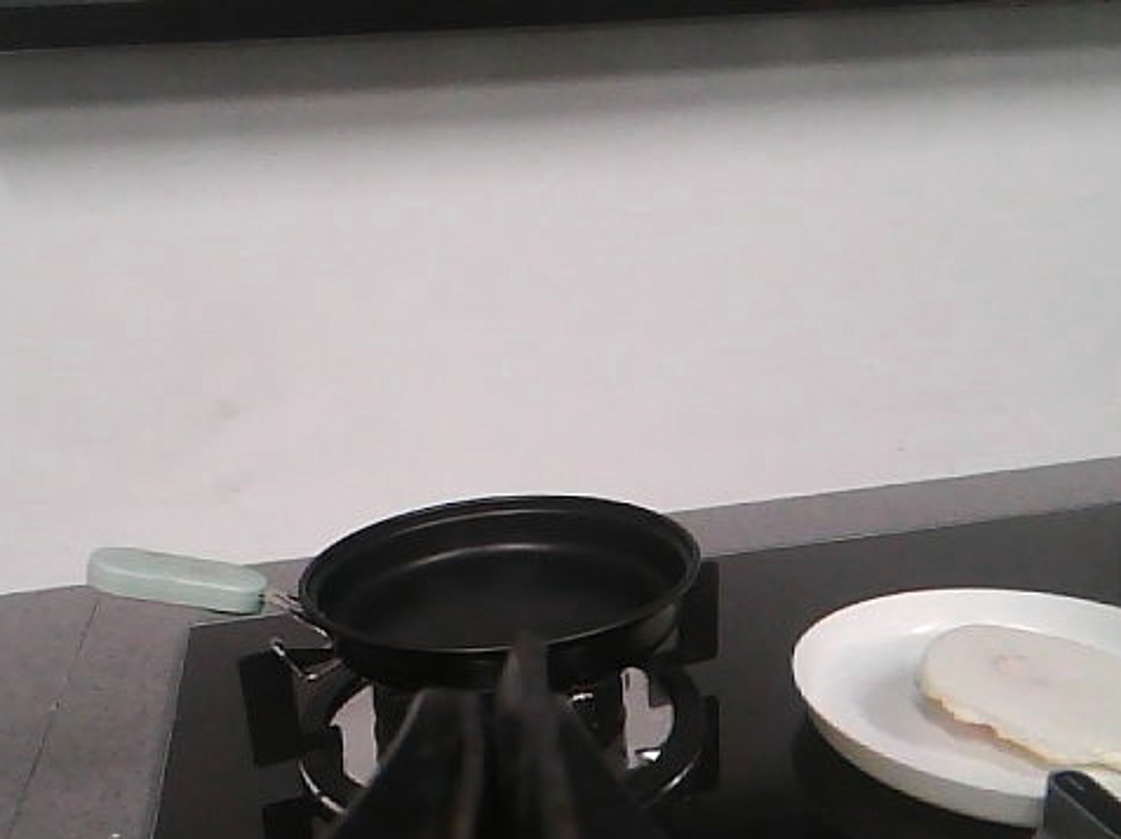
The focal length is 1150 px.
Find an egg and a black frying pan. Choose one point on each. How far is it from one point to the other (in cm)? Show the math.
Egg: pixel (1070, 703), depth ≈ 45.0 cm
Black frying pan: pixel (421, 598), depth ≈ 52.3 cm
Gap in the image plane ≈ 25.9 cm
Depth gap = 52.3 - 45.0 = 7.3 cm
Total distance = √(gap in the image plane² + depth gap²) = √(25.9² + 7.3²) = 26.9 cm
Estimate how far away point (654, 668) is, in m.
0.54
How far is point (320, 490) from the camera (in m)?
0.75
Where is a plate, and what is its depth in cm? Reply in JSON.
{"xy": [856, 659], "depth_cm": 53.0}
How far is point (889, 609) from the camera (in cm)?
55.4
